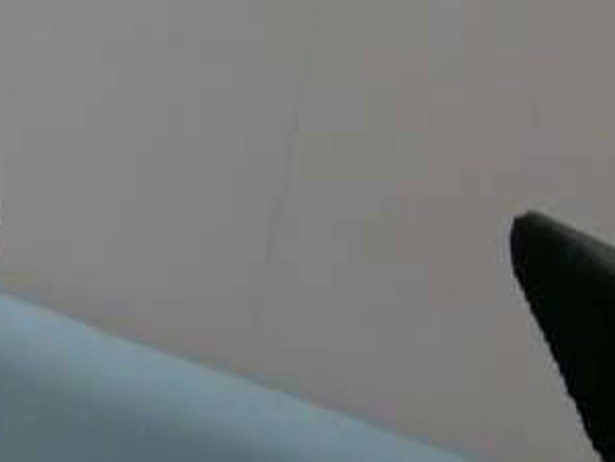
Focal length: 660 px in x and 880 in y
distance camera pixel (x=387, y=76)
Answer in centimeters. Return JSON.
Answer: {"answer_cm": 74.2}
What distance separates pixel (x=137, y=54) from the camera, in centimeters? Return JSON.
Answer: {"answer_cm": 69.3}
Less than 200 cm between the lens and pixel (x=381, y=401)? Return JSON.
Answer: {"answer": true}
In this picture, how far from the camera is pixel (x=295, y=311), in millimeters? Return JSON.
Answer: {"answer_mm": 758}
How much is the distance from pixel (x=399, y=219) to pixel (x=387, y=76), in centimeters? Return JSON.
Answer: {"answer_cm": 11.9}
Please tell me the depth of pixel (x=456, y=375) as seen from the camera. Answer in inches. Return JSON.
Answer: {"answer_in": 30.8}
